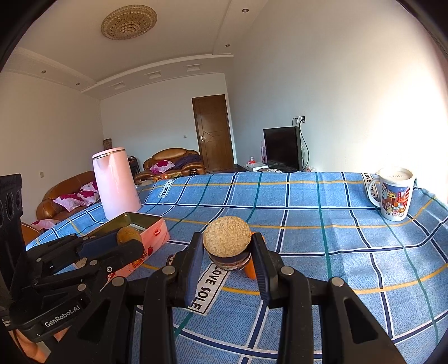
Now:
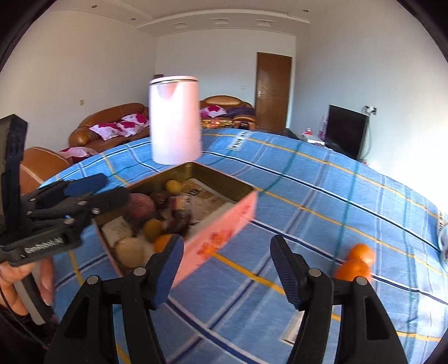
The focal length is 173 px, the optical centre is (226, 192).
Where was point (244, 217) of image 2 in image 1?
[157, 238]
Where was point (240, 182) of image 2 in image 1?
[154, 217]
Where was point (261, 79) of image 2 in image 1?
[200, 124]
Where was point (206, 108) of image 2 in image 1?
[155, 165]
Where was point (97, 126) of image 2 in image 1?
[59, 198]
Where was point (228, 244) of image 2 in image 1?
[151, 257]
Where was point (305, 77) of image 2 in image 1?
[239, 110]
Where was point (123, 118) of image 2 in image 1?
[82, 188]
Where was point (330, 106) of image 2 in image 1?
[264, 130]
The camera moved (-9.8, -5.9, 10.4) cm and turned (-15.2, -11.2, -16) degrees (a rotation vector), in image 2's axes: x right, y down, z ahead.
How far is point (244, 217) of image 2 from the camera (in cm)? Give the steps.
Match in image 1: (157, 238)
Lens distortion: too large to triangulate
Depth ≈ 22.5 cm
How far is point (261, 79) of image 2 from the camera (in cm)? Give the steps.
Match in image 1: (200, 124)
Lens distortion: too large to triangulate
Depth ≈ 350.6 cm
